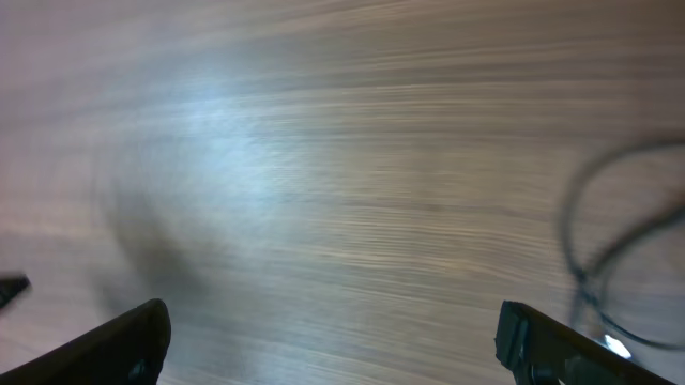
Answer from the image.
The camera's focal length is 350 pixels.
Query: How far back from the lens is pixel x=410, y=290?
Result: 11.1 in
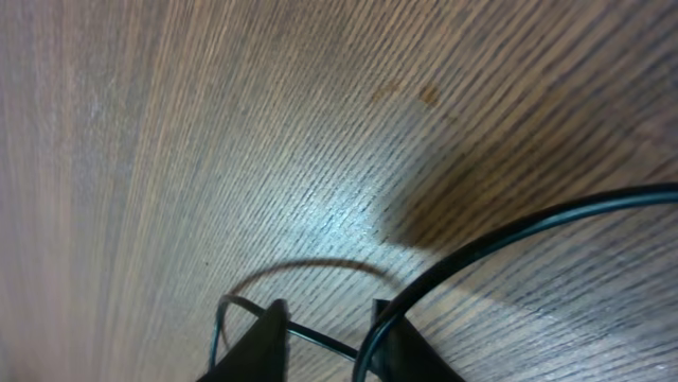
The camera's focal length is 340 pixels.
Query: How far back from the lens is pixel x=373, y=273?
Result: 4.7 in
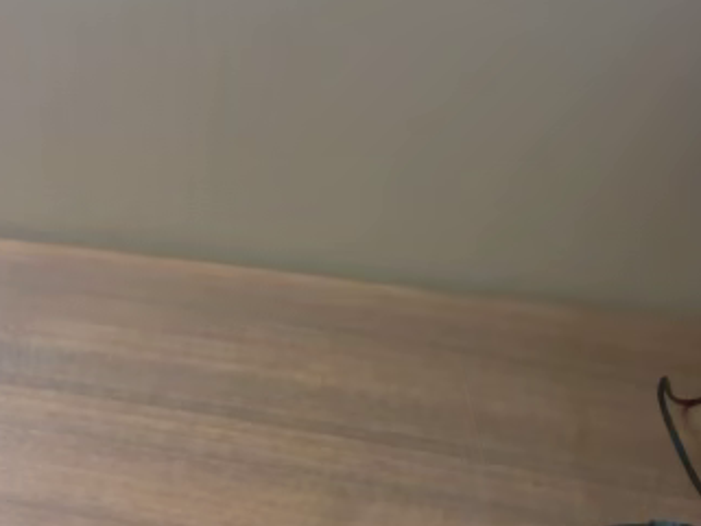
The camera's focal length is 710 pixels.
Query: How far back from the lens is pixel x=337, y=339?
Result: 21.1 in
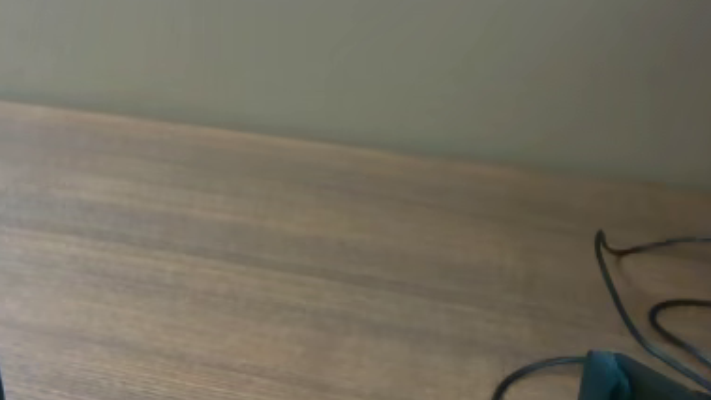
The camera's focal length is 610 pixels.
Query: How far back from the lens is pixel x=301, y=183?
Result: 21.7 in
